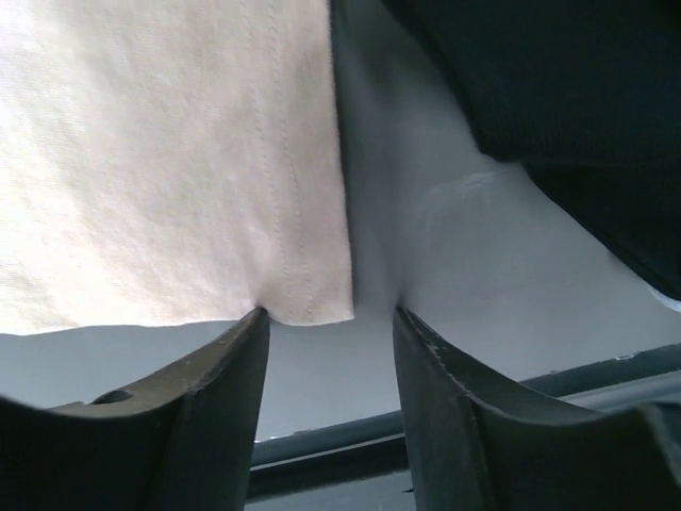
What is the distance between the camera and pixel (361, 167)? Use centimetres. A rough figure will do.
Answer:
12 cm.
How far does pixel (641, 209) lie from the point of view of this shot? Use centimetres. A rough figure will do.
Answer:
Maybe 9 cm.
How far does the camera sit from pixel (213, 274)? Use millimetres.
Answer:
About 142 mm from the camera.
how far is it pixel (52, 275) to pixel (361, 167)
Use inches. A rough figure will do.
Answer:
The distance is about 4 in.
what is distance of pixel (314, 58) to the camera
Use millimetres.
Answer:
Roughly 107 mm from the viewpoint.
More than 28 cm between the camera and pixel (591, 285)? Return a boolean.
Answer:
false
